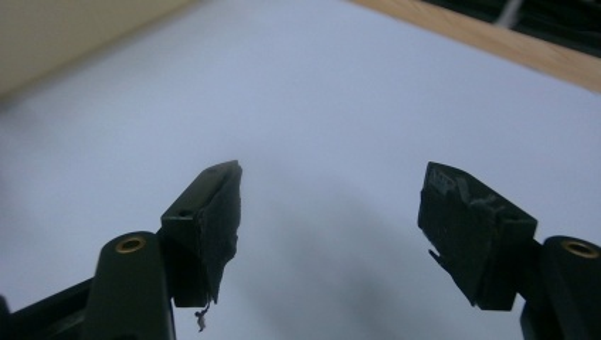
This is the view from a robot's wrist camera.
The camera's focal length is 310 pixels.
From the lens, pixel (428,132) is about 0.258 m away.
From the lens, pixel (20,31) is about 0.271 m away.
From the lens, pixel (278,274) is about 0.193 m away.
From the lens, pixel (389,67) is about 0.309 m away.
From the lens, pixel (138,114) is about 0.276 m away.
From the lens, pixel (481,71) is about 0.304 m away.
